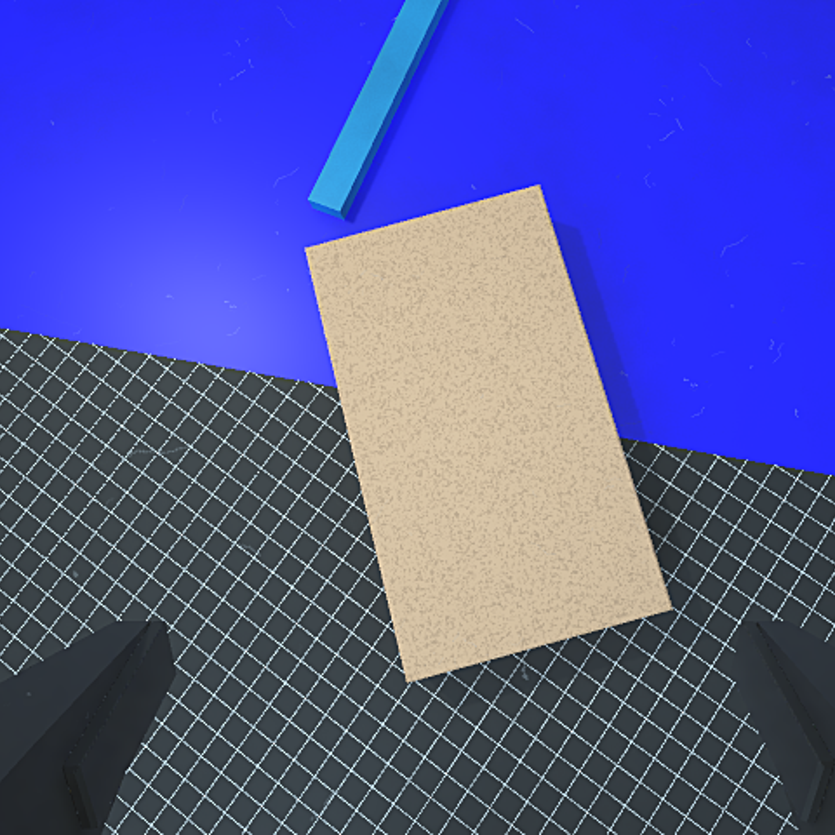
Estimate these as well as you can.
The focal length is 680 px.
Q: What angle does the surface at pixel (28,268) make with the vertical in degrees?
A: 90
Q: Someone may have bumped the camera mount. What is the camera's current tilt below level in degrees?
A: 77
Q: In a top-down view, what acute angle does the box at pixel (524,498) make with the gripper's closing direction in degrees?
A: 75
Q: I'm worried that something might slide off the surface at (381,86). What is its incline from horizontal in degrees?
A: 0
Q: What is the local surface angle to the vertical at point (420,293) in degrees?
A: 90
